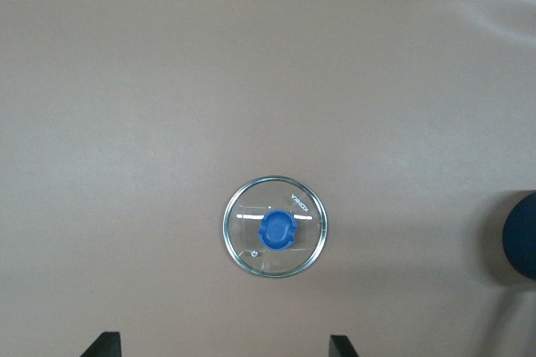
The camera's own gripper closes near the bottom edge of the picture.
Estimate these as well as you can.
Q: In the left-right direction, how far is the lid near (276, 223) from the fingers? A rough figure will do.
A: right: 5 centimeters
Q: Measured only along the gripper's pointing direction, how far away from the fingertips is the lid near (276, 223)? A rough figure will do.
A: 38 centimeters
